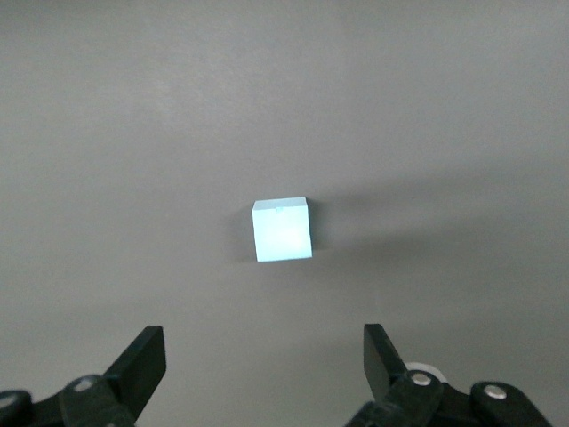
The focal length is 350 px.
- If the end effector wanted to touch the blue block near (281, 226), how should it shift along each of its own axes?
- Right 4 mm / up 35 mm / forward 205 mm.
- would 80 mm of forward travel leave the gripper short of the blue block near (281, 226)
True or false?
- True.
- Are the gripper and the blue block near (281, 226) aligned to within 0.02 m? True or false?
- False.
